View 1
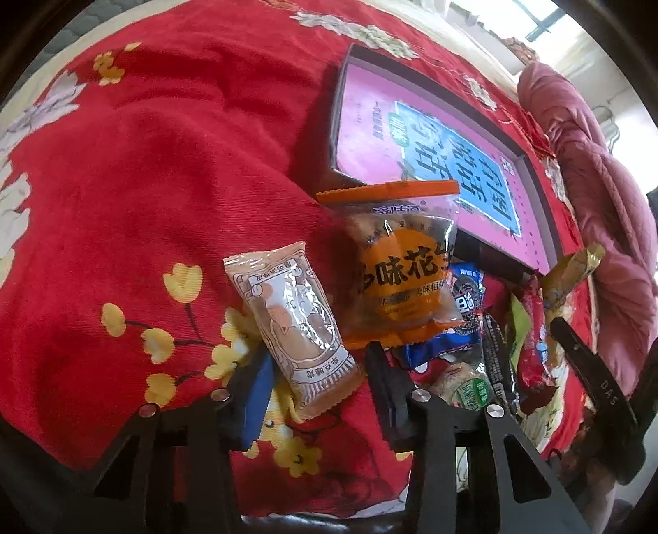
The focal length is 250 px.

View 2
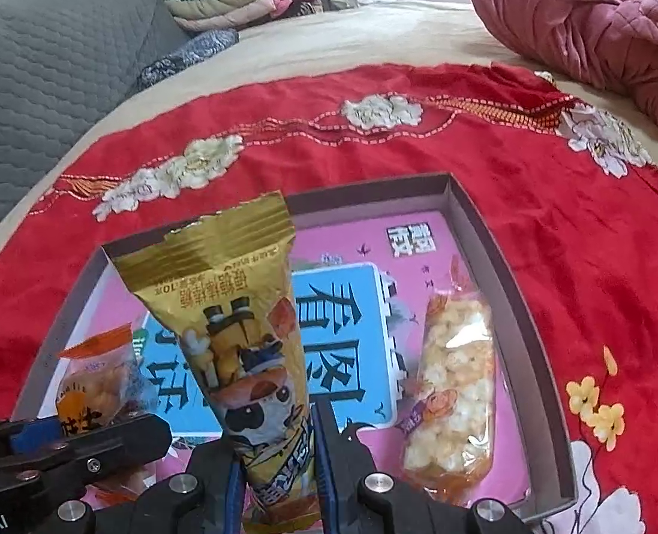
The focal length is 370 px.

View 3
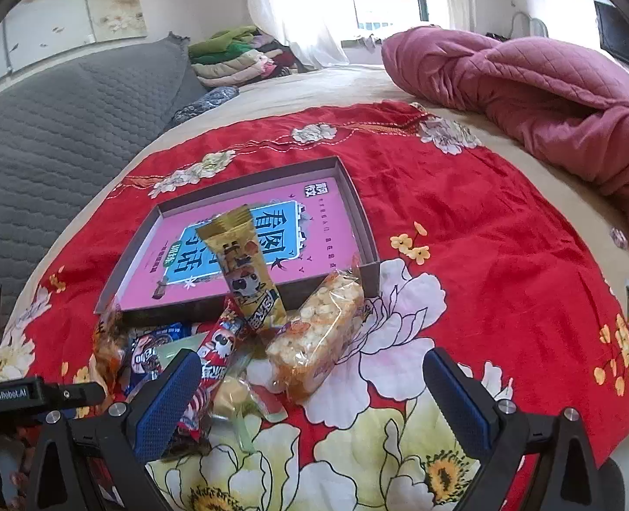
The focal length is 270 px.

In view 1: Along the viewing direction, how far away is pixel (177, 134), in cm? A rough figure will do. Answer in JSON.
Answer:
{"answer_cm": 11}
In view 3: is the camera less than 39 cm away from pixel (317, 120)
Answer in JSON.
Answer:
{"answer": false}
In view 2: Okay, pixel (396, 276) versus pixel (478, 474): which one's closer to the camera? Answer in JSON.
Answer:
{"answer": "pixel (478, 474)"}
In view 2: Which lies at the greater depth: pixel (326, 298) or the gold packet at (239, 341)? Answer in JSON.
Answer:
{"answer": "pixel (326, 298)"}
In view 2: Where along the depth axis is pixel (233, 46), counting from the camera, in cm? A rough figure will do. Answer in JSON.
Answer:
{"answer_cm": 114}
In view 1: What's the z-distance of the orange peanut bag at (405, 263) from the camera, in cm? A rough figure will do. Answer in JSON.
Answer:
{"answer_cm": 10}
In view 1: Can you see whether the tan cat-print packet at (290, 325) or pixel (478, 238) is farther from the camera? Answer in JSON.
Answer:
{"answer": "pixel (478, 238)"}
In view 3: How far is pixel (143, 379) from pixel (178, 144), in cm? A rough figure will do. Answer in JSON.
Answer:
{"answer_cm": 72}
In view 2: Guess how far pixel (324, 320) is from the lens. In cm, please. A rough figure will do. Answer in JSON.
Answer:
{"answer_cm": 22}
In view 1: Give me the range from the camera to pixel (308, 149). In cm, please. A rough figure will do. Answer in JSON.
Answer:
{"answer_cm": 15}
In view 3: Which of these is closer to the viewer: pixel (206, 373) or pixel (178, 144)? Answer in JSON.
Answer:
{"answer": "pixel (206, 373)"}
